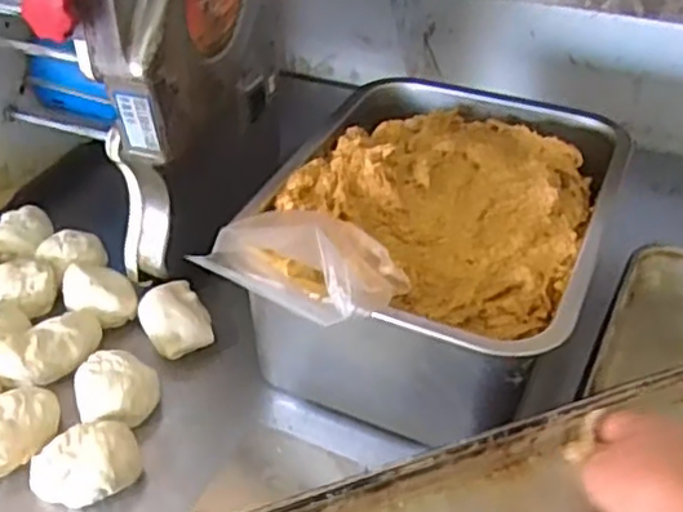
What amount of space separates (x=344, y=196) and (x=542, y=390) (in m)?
0.34

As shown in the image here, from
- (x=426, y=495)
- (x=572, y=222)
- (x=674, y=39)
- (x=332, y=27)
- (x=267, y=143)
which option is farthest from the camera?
(x=332, y=27)

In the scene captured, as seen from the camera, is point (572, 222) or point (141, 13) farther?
point (572, 222)

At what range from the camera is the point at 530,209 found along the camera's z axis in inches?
25.59

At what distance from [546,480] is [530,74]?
674 mm

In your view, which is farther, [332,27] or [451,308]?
[332,27]

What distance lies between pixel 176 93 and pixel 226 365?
0.24 metres

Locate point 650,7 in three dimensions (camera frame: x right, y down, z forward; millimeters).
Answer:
(253, -205, 673)

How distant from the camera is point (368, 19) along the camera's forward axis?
1.10 meters

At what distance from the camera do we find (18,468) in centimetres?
59.8

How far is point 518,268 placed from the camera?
1.985 feet

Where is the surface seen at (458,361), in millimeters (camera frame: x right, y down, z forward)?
(80, 73, 548)

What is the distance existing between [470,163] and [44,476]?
43.7 cm

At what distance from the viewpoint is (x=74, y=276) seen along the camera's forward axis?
2.378 ft

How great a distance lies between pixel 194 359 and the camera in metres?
0.71

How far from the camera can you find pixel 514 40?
1.05 metres

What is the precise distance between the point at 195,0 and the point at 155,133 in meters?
0.11

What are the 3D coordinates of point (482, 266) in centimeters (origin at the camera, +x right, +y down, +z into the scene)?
(10.7, 0.8, 61.5)

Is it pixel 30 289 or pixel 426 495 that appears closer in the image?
pixel 426 495

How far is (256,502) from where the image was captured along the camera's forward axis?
585 millimetres

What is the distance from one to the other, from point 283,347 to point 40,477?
0.22 metres

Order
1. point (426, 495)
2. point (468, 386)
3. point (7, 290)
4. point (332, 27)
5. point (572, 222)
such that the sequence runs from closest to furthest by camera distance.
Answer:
point (426, 495) → point (468, 386) → point (572, 222) → point (7, 290) → point (332, 27)

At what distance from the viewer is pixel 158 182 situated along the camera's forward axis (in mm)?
708
